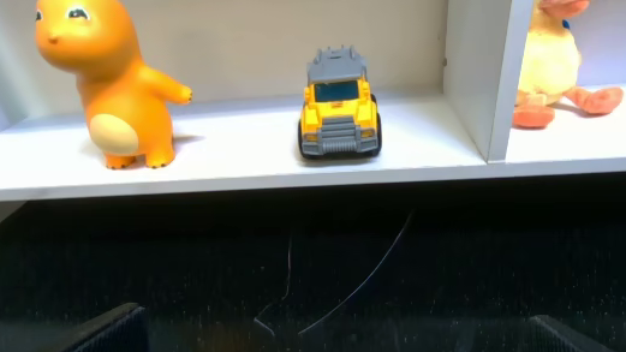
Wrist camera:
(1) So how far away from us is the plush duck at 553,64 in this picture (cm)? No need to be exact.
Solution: approximately 32 centimetres
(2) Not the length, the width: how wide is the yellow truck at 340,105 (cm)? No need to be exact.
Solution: approximately 5 centimetres
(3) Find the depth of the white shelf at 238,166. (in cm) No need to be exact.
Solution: approximately 32 centimetres
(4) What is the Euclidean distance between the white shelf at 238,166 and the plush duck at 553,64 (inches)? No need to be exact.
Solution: approximately 11 inches
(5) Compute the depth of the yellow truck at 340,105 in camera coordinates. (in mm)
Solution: approximately 283 millimetres
